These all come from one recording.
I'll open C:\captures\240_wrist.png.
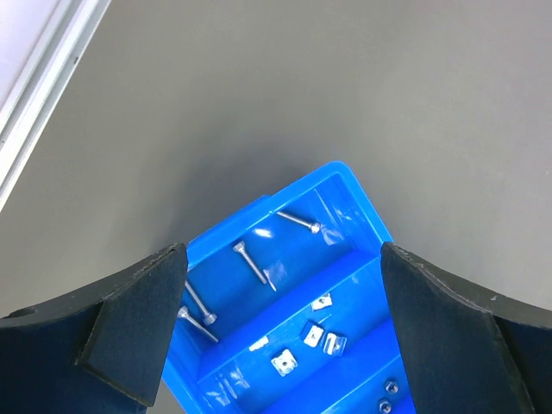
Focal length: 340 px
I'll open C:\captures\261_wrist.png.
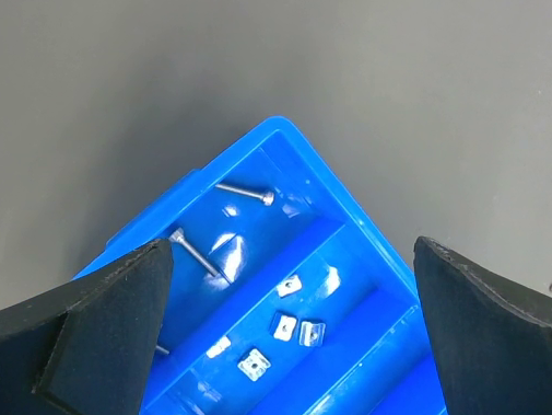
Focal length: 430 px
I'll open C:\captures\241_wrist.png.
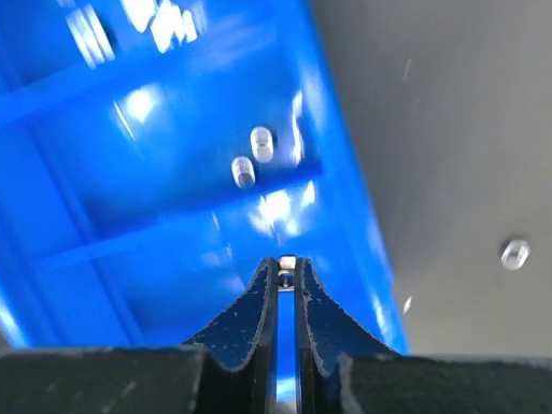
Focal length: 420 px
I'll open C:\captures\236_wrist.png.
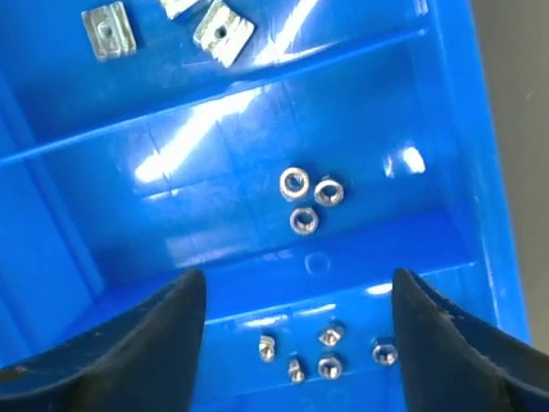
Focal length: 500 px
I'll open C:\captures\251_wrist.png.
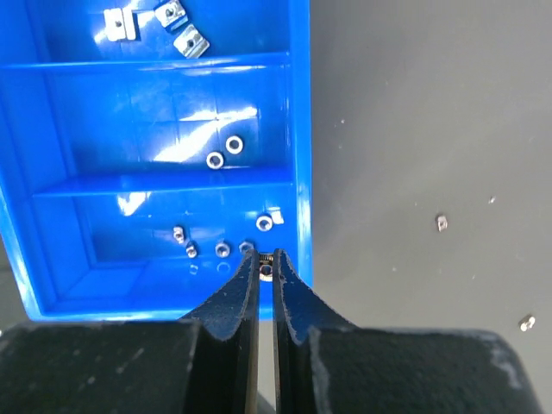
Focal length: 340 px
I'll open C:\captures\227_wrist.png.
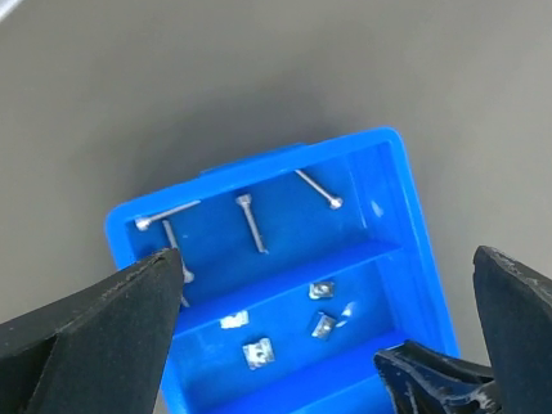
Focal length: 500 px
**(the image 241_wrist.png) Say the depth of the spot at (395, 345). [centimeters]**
17.8

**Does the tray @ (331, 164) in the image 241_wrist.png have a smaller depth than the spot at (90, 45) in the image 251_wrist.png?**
Yes

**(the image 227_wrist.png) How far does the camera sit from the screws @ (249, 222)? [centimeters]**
39.3

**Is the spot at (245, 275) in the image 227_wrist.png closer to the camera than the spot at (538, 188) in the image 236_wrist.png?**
No

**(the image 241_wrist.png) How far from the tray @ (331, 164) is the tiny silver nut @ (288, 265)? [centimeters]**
4.9

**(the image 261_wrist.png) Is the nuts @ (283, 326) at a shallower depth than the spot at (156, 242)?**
No

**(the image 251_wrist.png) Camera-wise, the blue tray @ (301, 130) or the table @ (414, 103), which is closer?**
blue tray

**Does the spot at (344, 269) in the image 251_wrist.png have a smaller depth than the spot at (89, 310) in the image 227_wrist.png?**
No

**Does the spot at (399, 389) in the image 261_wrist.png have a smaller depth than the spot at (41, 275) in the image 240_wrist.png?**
No

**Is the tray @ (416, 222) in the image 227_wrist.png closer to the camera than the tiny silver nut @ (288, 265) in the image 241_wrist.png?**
No

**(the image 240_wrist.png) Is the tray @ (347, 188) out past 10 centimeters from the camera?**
Yes

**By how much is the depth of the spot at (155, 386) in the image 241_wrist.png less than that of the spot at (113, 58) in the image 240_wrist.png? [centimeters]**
28.1

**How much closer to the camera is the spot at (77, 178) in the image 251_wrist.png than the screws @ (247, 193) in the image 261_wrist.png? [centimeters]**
6.3

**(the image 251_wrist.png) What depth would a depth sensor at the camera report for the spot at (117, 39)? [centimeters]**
24.5

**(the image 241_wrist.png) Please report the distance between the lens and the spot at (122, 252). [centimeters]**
28.9

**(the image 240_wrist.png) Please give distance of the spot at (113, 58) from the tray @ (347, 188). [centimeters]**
24.9

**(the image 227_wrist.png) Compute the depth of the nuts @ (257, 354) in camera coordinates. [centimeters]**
39.8

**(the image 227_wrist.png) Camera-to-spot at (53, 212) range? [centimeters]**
36.9

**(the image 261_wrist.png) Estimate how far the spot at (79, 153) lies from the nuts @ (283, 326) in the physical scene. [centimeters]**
20.7

